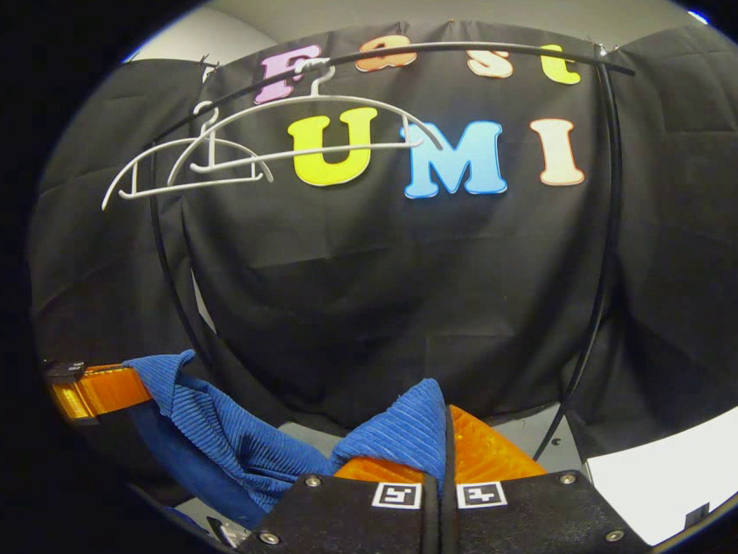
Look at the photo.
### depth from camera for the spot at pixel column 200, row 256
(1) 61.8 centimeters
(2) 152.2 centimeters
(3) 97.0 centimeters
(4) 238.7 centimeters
(3)

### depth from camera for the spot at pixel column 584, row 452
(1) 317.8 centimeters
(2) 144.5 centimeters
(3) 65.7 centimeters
(3)

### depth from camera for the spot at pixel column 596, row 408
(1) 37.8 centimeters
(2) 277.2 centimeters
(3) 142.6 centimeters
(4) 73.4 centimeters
(4)

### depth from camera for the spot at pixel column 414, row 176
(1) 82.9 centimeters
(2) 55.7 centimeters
(1)

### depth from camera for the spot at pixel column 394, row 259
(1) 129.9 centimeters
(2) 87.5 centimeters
(2)

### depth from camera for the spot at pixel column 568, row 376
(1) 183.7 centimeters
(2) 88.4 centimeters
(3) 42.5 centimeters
(2)

